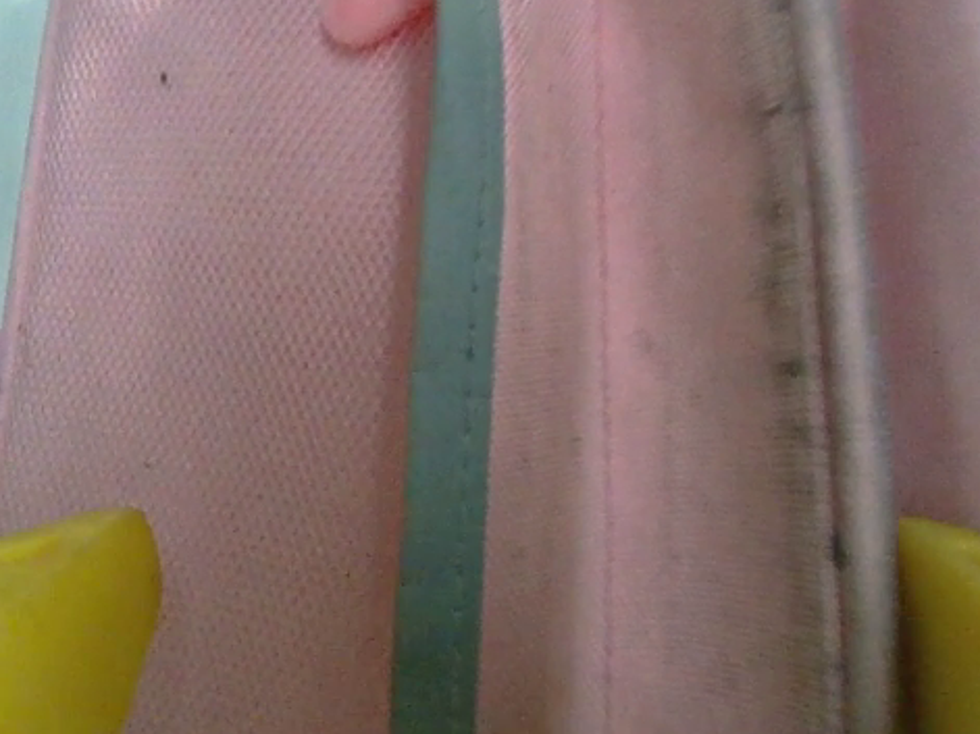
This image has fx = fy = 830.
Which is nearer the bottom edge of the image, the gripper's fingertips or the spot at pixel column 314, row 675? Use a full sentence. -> The spot at pixel column 314, row 675 is nearer the bottom of the image than the gripper's fingertips.
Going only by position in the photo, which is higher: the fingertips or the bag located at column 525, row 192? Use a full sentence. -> The bag located at column 525, row 192 is higher in the photo.
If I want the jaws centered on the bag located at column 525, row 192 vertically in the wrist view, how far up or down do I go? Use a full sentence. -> Measured in the wrist cam image, the bag's vertical distance from the end effector's aim line is 34 millimetres up.
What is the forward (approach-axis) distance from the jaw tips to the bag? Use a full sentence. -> The approach depth from the fingertips to the bag is about 27 millimetres.
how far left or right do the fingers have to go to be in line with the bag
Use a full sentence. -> The lateral offset of the bag from the gripper fingertips is 2 millimetres right.
